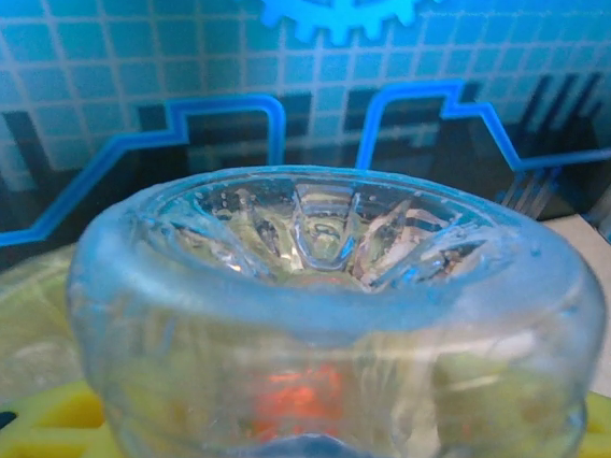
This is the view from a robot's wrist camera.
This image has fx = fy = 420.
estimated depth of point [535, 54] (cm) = 48.4
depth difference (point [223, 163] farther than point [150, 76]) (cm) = 9.3
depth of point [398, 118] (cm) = 49.4
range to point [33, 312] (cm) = 26.7
